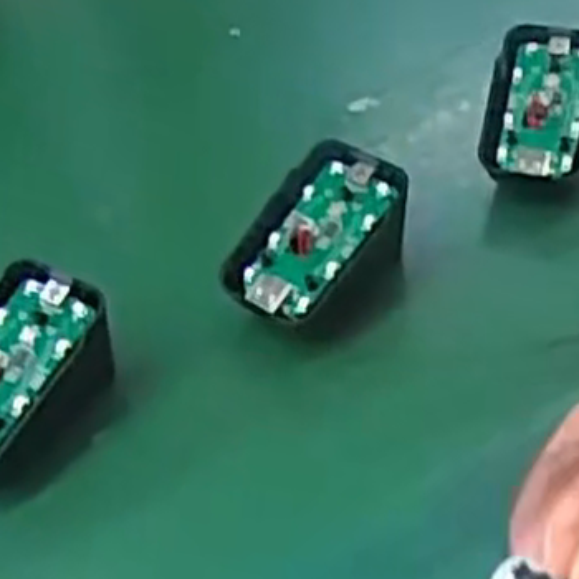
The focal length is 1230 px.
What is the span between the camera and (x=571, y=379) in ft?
1.471

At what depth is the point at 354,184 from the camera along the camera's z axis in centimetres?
43.9

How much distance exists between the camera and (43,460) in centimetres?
41.7

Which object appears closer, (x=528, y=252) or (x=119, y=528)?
(x=119, y=528)

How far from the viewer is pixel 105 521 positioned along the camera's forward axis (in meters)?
0.392

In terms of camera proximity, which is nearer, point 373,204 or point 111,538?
point 111,538

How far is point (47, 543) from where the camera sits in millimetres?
390

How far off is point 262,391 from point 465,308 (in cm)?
8.4

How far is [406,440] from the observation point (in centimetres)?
41.6

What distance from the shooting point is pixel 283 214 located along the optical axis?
441 millimetres

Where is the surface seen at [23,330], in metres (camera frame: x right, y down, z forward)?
(-0.087, 0.013, 0.412)

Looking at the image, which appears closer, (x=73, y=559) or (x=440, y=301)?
(x=73, y=559)

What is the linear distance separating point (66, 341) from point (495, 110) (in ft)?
0.608

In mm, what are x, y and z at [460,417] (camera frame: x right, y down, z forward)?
(59, 44, 426)

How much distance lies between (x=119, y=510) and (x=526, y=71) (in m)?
0.227

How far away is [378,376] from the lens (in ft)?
1.415

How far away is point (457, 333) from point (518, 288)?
0.032 meters

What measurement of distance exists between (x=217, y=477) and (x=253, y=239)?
86 millimetres

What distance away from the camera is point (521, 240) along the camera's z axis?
46.3 centimetres

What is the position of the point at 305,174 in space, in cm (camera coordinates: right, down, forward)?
(0.6, -4.2, 44.3)
